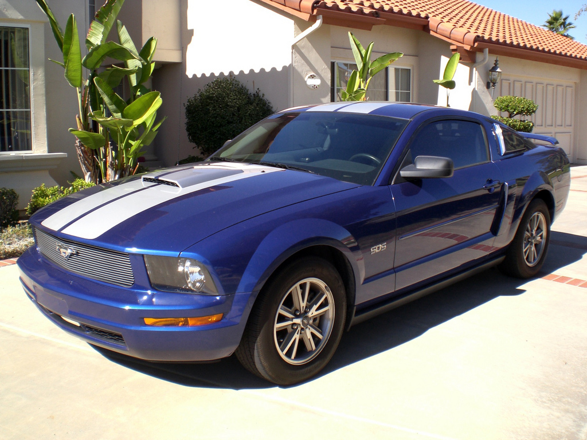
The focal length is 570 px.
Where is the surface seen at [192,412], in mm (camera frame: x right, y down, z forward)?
(-545, 1045, 3090)

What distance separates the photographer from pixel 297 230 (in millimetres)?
3240

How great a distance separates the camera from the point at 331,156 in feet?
13.8

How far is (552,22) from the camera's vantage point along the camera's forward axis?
156 feet

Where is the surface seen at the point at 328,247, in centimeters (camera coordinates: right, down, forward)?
(21, 17, 352)

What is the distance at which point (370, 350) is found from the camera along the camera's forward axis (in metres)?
3.92

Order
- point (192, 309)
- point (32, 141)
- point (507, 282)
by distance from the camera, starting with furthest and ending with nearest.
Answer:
point (32, 141) → point (507, 282) → point (192, 309)

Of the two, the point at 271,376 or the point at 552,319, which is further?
the point at 552,319

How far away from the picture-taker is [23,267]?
3.69 m

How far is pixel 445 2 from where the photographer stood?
16.3 metres

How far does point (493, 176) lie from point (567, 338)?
1.42 m

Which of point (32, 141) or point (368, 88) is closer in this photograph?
point (32, 141)

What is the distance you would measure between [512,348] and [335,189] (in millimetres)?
1676

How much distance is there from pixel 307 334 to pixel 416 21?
10.7 metres

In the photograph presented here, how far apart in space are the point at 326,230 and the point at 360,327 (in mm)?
1276

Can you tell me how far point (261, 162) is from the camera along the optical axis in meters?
4.37

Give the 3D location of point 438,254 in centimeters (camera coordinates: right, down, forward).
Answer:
(107, 25, 420)

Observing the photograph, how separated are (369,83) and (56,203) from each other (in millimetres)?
9450

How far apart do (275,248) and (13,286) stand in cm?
330

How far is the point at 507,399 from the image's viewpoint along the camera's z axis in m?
3.27

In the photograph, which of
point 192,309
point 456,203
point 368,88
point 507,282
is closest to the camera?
point 192,309

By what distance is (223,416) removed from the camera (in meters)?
3.06

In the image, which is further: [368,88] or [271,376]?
[368,88]
